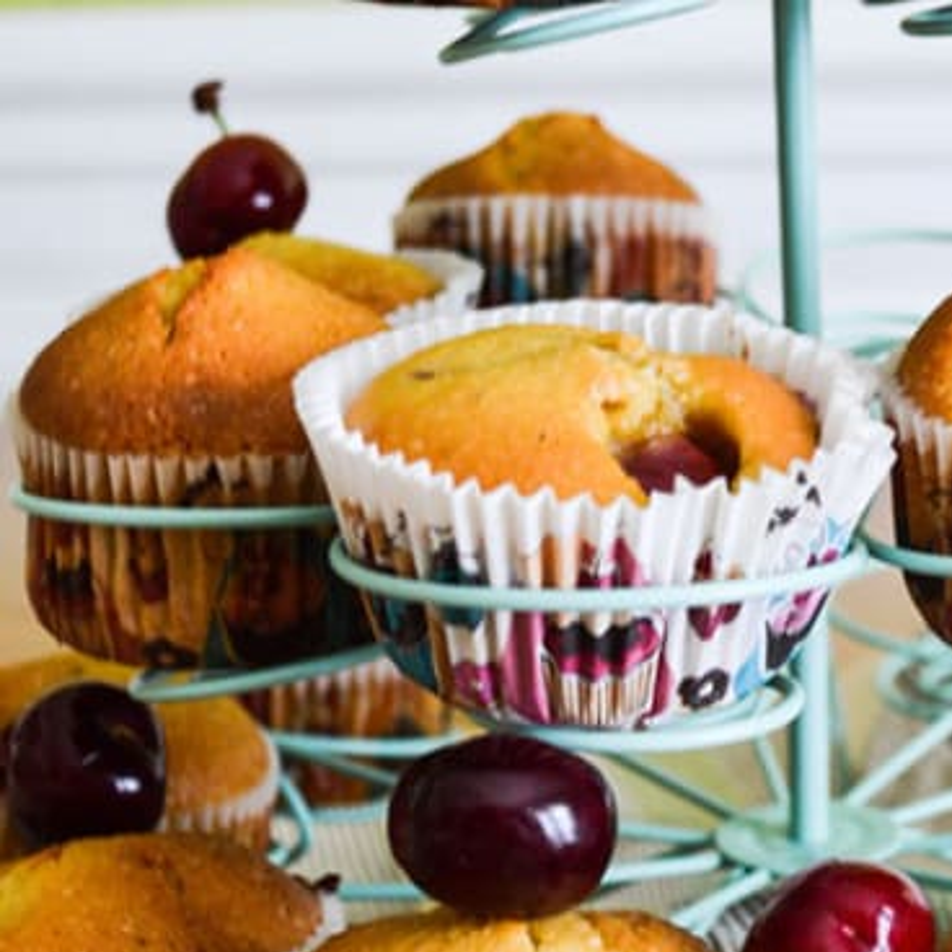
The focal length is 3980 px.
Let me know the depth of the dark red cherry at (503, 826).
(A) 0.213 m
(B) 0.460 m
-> (B) 0.460 m
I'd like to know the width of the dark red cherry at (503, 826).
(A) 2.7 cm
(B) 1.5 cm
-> (A) 2.7 cm
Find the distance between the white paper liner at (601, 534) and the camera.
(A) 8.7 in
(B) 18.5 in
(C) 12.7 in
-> (B) 18.5 in
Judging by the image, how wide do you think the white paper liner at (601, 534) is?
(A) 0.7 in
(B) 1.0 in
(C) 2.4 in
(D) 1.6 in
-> (C) 2.4 in
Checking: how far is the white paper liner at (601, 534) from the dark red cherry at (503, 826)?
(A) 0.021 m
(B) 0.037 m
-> (B) 0.037 m
